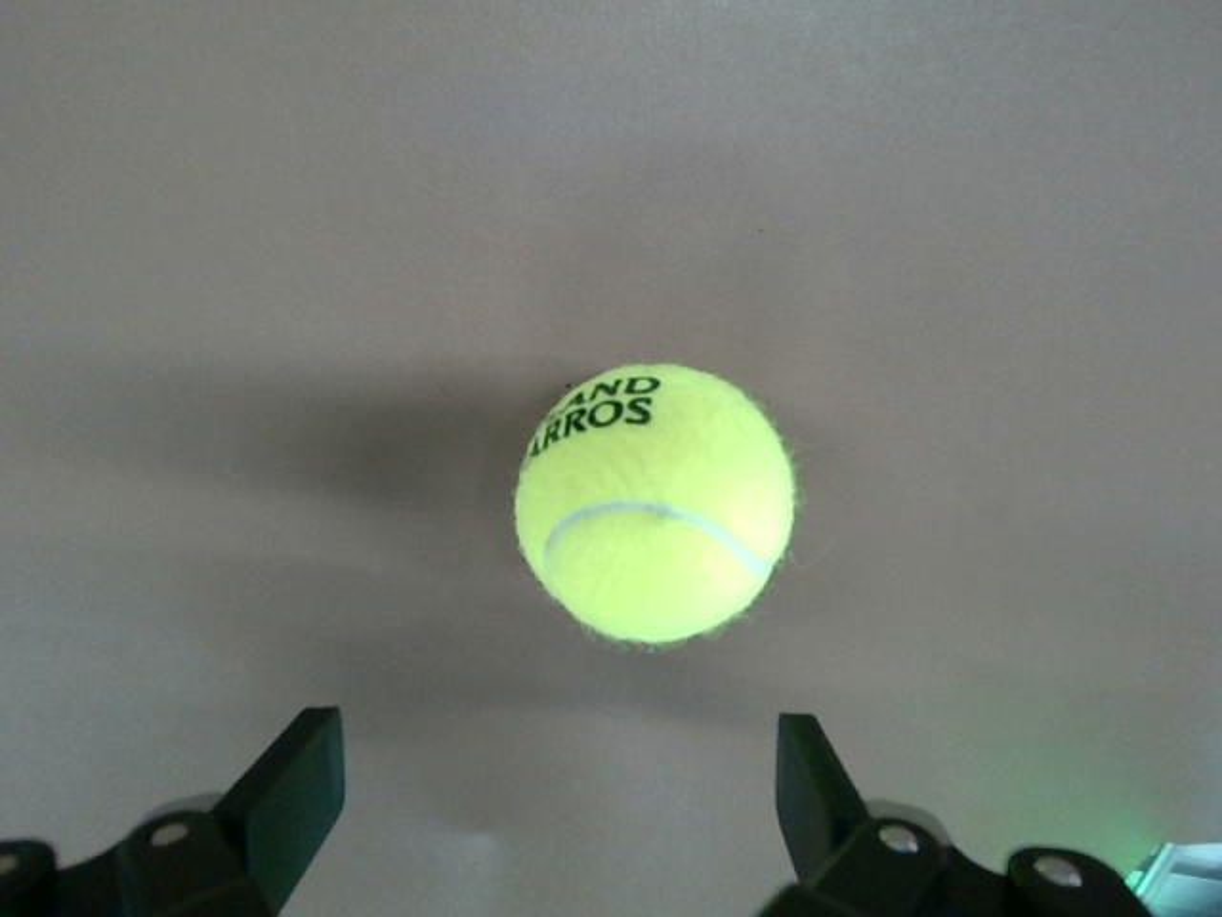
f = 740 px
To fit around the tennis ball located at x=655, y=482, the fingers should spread 63 mm.
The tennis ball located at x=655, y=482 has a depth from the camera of 153 mm.
